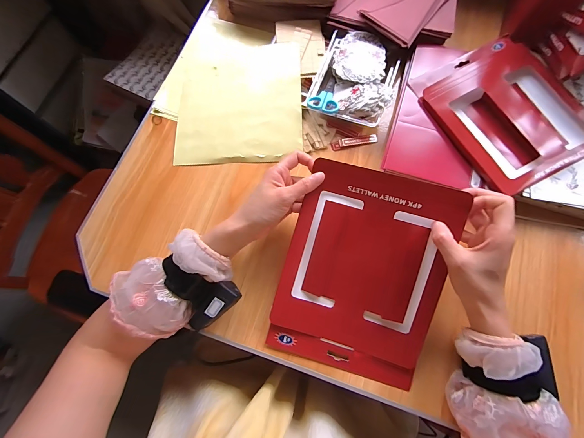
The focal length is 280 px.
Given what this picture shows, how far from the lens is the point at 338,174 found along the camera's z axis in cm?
36.3

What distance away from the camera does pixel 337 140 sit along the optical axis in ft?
1.528

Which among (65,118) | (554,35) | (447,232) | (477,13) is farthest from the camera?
(65,118)

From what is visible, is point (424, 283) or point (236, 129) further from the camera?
point (236, 129)

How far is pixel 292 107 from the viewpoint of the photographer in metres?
0.462

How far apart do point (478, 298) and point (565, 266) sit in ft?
0.662

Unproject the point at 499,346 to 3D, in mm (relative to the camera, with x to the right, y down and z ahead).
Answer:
(219, 134, 295)

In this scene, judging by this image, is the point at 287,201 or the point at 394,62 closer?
the point at 287,201

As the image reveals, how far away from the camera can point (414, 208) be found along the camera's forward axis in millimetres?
339

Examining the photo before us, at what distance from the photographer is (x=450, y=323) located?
1.216ft

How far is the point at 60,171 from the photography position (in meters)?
0.782

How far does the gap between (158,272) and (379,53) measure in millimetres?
476

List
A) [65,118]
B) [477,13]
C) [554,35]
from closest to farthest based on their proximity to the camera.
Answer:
[554,35] → [477,13] → [65,118]

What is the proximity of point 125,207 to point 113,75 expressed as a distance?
59.4 cm

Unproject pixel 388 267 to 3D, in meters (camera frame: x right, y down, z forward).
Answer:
(0.121, 0.061, 0.351)

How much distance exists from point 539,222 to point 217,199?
0.487 metres

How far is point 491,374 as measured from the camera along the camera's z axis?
0.295 meters

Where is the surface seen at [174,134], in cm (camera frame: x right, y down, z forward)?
(-20.3, -14.6, 48.1)

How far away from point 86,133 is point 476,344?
4.196 ft

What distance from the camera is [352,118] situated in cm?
44.6

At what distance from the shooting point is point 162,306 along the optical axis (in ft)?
1.092

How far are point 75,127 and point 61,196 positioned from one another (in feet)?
1.105

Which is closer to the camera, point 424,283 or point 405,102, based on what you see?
point 424,283
